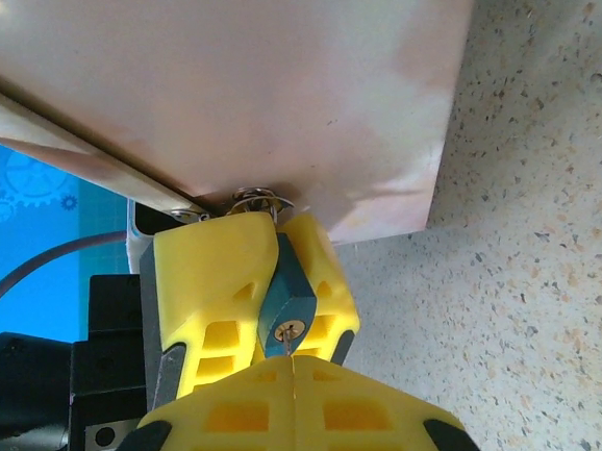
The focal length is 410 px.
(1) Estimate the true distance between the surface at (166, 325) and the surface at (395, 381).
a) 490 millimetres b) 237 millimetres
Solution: b
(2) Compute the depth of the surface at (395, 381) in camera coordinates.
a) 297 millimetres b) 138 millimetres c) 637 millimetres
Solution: a
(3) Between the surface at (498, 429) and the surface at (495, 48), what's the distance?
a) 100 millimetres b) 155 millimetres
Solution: b
